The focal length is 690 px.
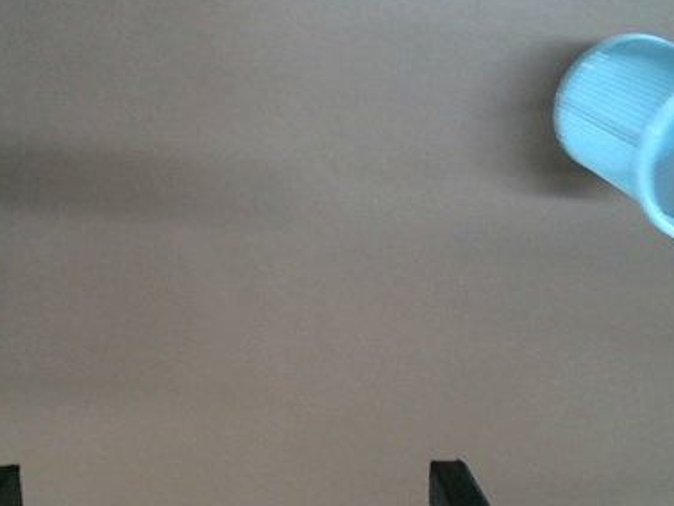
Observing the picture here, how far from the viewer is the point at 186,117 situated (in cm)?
38.3

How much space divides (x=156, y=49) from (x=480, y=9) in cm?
17.8

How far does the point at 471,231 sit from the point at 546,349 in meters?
0.10

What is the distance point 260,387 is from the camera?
0.46m

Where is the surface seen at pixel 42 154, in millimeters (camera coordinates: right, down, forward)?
(-169, -56, 380)

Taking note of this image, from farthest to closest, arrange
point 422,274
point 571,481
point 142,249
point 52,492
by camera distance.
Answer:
point 571,481
point 52,492
point 422,274
point 142,249

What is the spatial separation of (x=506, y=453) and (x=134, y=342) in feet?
0.90

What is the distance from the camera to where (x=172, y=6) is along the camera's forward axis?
357mm

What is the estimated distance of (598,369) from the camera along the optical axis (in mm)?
489

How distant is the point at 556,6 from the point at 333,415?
0.29 meters

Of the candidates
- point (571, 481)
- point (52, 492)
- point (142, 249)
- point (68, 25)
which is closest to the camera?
point (68, 25)

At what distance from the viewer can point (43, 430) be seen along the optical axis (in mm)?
456

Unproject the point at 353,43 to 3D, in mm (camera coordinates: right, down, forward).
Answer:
(8, -115, 378)

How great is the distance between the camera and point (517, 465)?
1.692 ft

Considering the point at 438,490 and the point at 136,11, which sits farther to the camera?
the point at 136,11

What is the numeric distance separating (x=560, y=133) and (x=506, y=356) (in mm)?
155

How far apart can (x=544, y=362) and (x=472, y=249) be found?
0.10 metres

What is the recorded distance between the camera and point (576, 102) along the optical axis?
385 mm

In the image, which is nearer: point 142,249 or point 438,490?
point 438,490

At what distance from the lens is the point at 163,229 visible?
1.339 ft

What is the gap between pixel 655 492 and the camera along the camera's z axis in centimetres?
54.2

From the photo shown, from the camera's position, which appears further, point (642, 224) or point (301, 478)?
point (301, 478)

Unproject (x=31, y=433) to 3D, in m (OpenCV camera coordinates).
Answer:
(-0.207, 0.123, 0.456)
